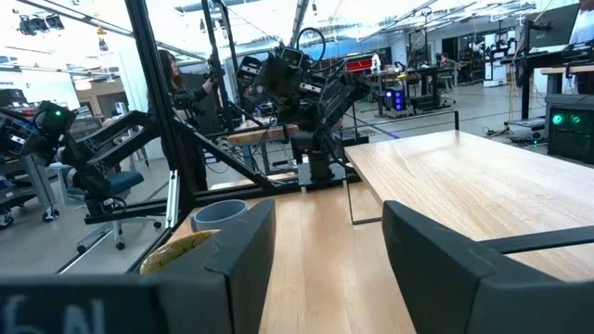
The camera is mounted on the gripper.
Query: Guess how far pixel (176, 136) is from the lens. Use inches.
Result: 29.6
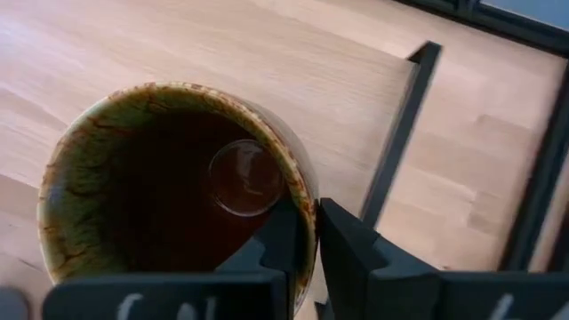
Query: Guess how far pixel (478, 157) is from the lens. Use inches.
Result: 13.9
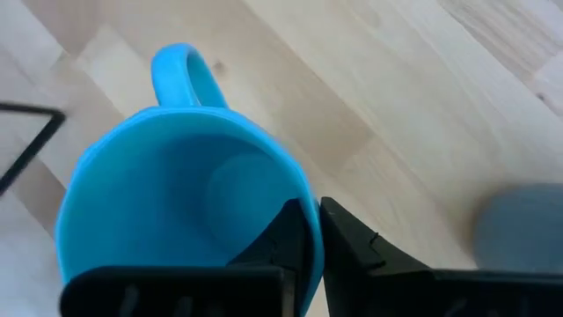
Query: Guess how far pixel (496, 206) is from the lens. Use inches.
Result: 7.9
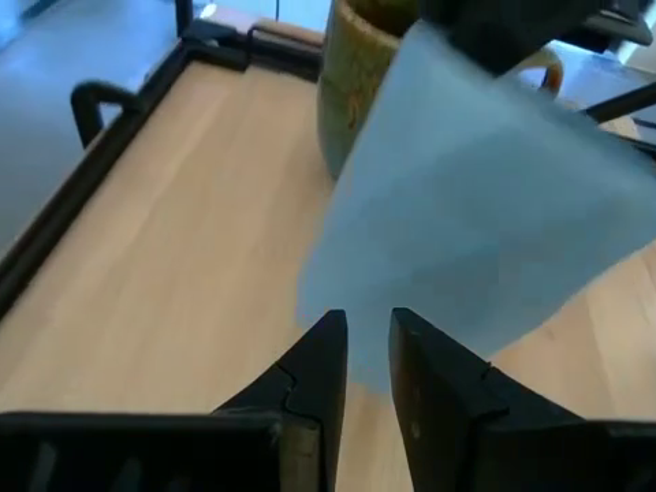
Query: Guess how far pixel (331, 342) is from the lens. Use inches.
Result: 3.3
